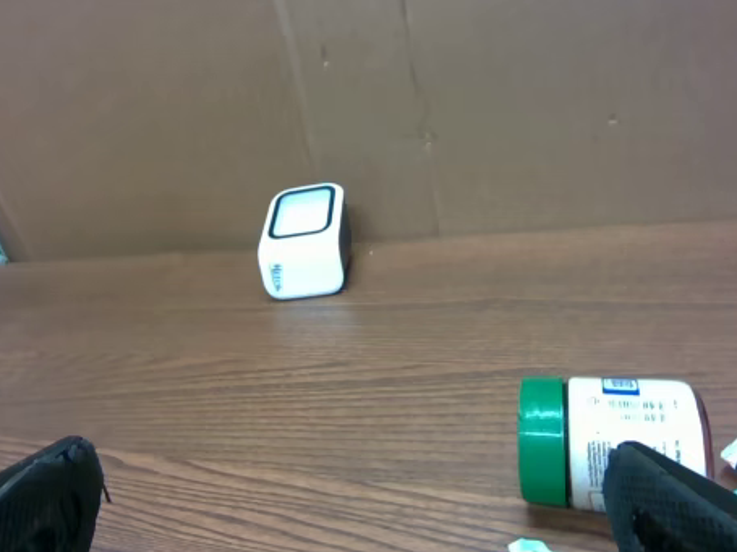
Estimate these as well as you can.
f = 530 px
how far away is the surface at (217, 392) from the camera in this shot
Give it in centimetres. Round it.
Roughly 44 cm from the viewpoint.
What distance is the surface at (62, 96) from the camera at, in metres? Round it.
0.76 m, roughly.
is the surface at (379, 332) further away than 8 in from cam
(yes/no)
yes
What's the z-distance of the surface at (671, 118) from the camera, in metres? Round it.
Close to 0.53 m.
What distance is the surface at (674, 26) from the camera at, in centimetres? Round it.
Depth: 49 cm.
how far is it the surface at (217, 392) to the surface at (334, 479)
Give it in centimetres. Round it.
About 16 cm.
